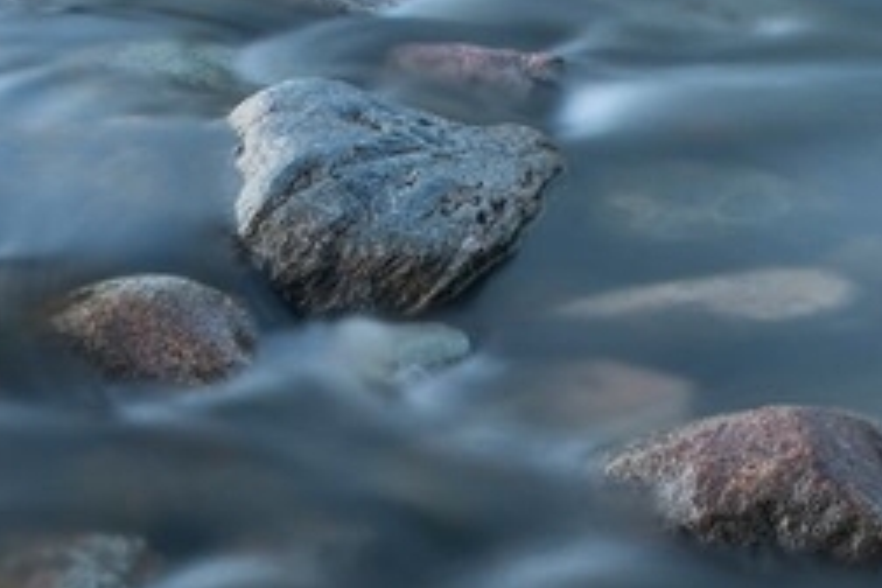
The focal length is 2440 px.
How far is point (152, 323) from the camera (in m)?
4.52
